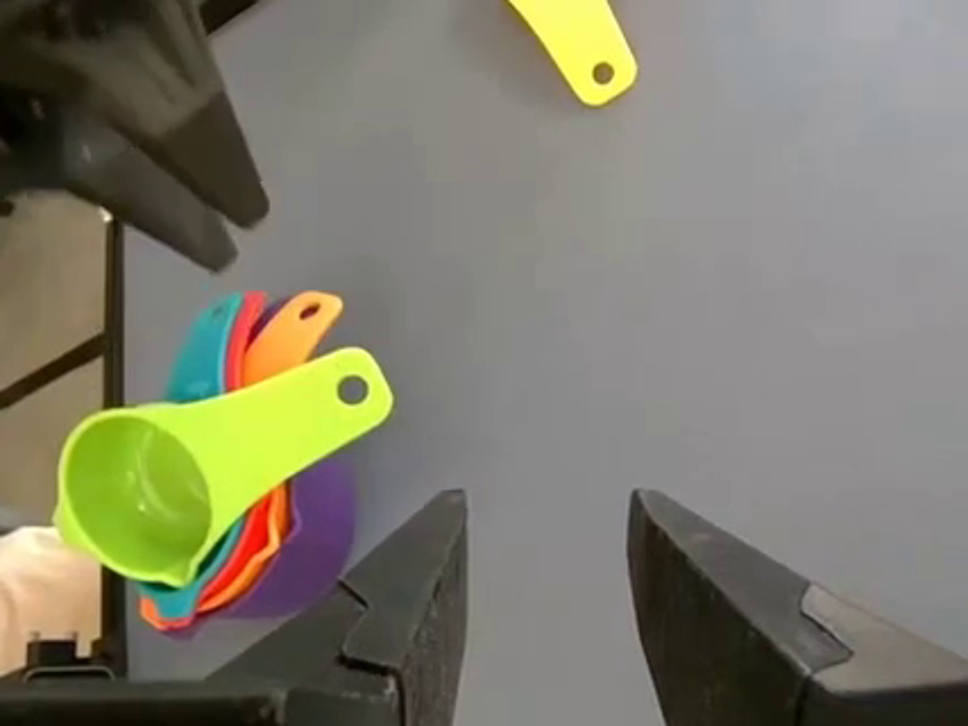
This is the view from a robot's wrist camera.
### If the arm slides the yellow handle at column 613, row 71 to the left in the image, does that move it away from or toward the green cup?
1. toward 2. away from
1

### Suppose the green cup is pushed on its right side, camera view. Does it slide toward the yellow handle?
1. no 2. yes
1

